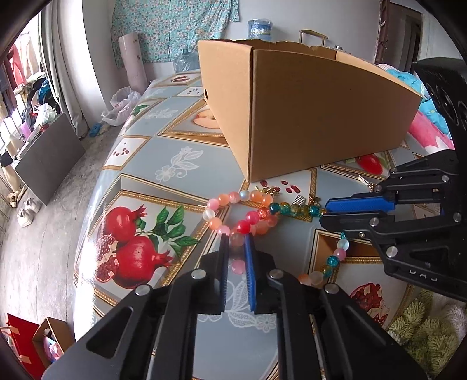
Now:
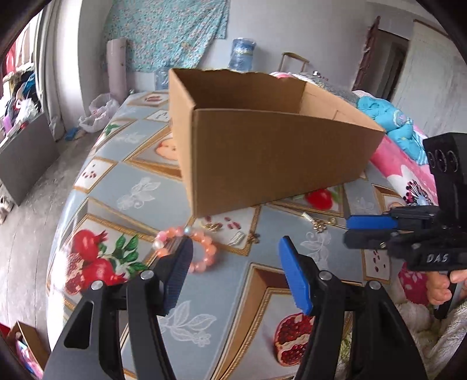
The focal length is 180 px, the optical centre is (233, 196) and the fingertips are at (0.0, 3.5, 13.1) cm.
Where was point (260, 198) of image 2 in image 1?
[315, 160]
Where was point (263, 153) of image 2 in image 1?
[321, 106]
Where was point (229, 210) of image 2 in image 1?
[285, 173]
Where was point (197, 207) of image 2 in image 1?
[252, 169]
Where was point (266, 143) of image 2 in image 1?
[323, 94]
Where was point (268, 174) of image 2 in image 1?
[325, 132]
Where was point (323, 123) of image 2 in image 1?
[372, 77]
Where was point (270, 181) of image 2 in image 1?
[326, 140]
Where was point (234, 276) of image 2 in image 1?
[299, 243]
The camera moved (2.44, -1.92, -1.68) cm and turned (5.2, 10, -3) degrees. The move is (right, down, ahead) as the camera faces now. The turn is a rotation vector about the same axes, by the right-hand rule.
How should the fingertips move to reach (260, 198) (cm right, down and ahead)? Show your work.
In image 1: (315, 160)
Lens distortion: too large to triangulate
Estimated depth ≈ 19.4 cm
Right of the camera = (x - centre x) × depth / focal length = (260 - 233) × 19.4 / 180 = 2.9 cm
Down from the camera = (y - centre y) × depth / focal length = (198 - 196) × 19.4 / 180 = 0.2 cm
From the fingertips = (right, down, depth) - fingertips = (2.9, 0.2, 19.4) - (0.0, 3.5, 13.1) = (2.9, -3.3, 6.3) cm
Between the fingers? no
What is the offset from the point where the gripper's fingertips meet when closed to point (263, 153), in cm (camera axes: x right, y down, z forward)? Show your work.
In image 1: (321, 106)
Lens distortion: too large to triangulate
Estimated depth ≈ 14.2 cm
Right of the camera = (x - centre x) × depth / focal length = (263 - 233) × 14.2 / 180 = 2.4 cm
Down from the camera = (y - centre y) × depth / focal length = (153 - 196) × 14.2 / 180 = -3.4 cm
From the fingertips = (right, down, depth) - fingertips = (2.4, -3.4, 14.2) - (0.0, 3.5, 13.1) = (2.4, -6.9, 1.1) cm
Between the fingers? no
